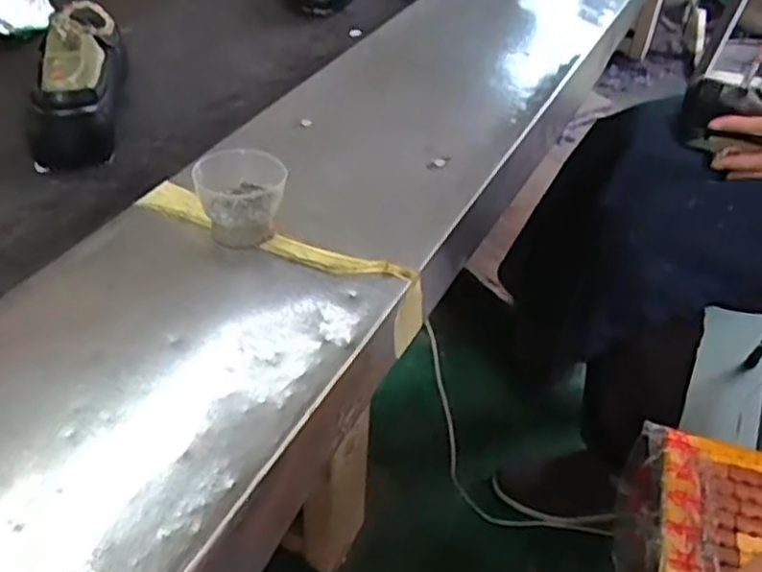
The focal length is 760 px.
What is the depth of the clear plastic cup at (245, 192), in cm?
54.5
